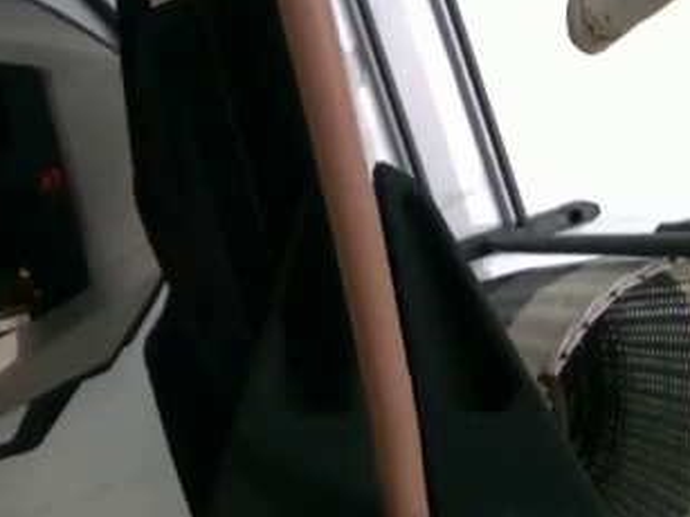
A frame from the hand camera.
**Which of pixel (556, 259) or pixel (657, 183) is the shorter distance from the camera?**
Out of pixel (556, 259) and pixel (657, 183), closest to the camera is pixel (556, 259).

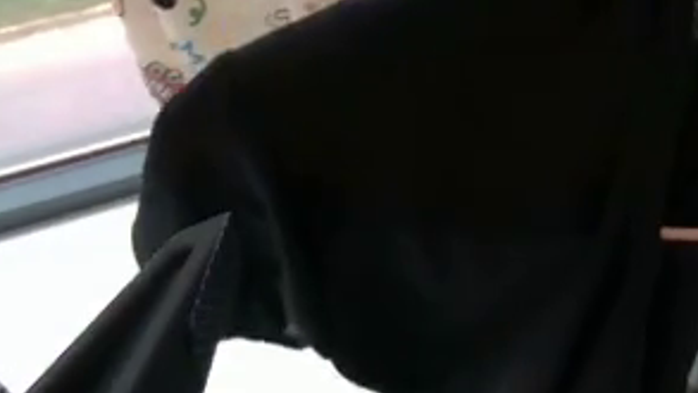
**Which of pixel (222, 36) or pixel (39, 3) is the shorter distance from the camera?**
Out of pixel (222, 36) and pixel (39, 3), closest to the camera is pixel (222, 36).

